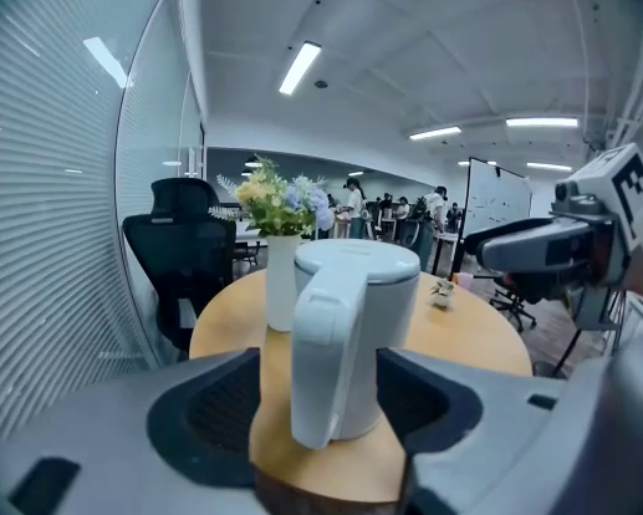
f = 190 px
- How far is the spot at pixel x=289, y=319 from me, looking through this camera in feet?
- Looks like 1.4 feet.
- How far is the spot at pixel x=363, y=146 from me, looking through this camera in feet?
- Looks like 12.6 feet.
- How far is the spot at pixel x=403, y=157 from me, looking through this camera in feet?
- Looks like 14.1 feet.
